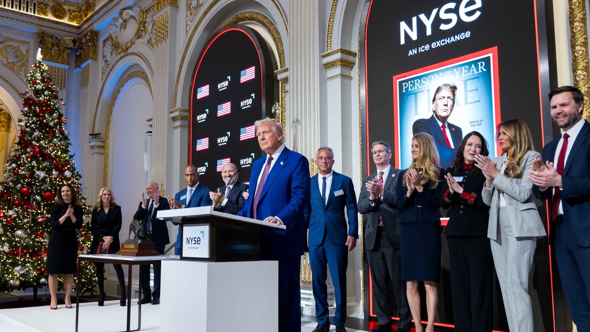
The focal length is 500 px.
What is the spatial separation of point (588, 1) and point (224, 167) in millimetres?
3630

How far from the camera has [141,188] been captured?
951 centimetres

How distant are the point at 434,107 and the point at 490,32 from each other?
774mm

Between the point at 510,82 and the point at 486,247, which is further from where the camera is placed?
the point at 510,82

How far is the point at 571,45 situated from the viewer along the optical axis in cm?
374

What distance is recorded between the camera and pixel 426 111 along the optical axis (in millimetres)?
4582

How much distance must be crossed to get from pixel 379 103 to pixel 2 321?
4.50m

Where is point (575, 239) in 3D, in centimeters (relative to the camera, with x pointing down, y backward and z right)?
(39, -265, 148)

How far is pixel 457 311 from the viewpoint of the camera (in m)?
3.41

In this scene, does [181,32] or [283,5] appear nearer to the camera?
[283,5]

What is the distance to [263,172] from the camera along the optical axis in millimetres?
2877

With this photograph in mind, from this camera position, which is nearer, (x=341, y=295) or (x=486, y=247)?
(x=486, y=247)

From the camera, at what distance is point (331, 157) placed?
455 cm

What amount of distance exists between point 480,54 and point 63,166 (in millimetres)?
7126

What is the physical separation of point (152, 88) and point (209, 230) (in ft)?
23.4

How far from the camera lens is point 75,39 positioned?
11.5 meters

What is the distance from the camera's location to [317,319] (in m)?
4.33

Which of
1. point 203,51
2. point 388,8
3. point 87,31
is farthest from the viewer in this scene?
point 87,31

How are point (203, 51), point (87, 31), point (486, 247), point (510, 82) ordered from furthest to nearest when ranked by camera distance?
point (87, 31)
point (203, 51)
point (510, 82)
point (486, 247)

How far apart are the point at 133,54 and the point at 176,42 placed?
1.52 m

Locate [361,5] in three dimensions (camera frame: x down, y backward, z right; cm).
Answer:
(-178, -555, 74)

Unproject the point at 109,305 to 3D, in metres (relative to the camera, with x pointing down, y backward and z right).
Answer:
(1.83, -6.54, -2.43)

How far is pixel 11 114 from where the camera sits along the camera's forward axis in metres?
11.4
